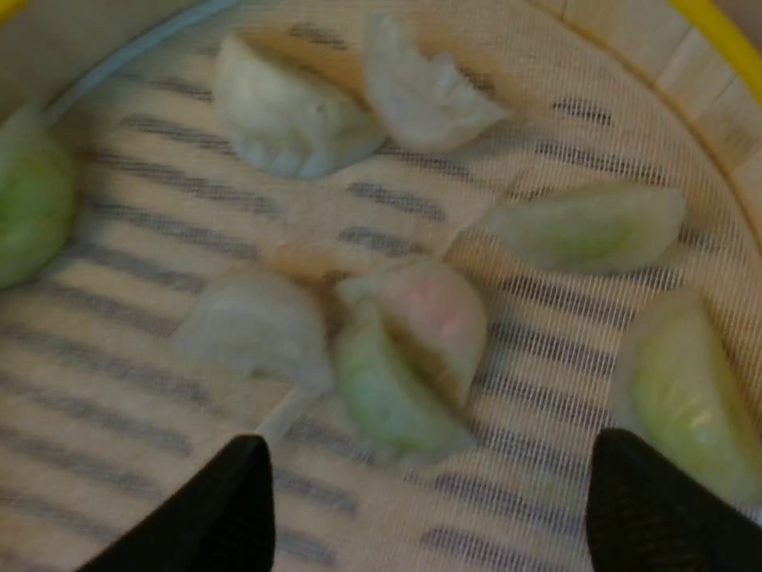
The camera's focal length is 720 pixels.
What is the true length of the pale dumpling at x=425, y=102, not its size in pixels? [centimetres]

about 3.7 centimetres

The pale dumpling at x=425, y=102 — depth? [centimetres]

about 19.0 centimetres

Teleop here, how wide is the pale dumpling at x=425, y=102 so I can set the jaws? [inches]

about 1.0 inches

